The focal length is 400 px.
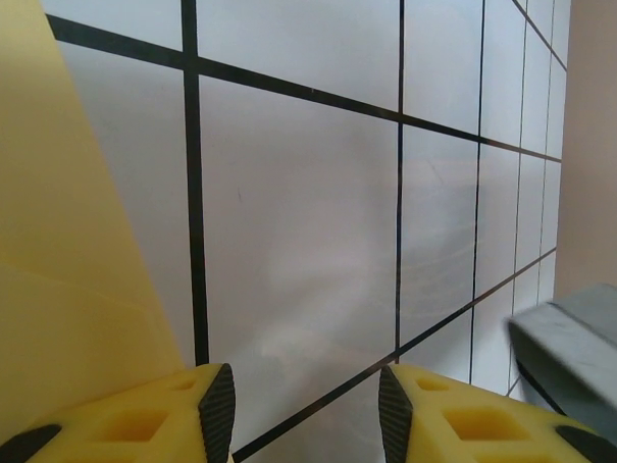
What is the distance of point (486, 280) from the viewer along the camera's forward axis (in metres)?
0.27

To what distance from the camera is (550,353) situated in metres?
0.08

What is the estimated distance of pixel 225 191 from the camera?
0.327ft

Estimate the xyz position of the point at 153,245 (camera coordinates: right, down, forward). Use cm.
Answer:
(-3.3, 0.3, 8.5)

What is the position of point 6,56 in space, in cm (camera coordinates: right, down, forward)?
(-4.9, -2.8, 6.4)

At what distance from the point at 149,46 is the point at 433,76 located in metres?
0.14

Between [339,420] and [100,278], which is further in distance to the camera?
[339,420]

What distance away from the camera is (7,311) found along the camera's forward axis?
0.07m

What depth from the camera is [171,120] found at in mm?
87

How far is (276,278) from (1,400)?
0.220 feet

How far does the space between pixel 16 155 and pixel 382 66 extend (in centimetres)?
12.6

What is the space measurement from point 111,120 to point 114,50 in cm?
1.4

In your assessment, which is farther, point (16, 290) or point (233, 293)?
point (233, 293)

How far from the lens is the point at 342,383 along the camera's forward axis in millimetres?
144

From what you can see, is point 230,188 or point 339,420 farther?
point 339,420

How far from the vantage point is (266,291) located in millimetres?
112

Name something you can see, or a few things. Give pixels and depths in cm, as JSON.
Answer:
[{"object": "paper", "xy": [37, 191], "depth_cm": 6.8}]

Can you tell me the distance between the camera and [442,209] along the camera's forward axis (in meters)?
0.20
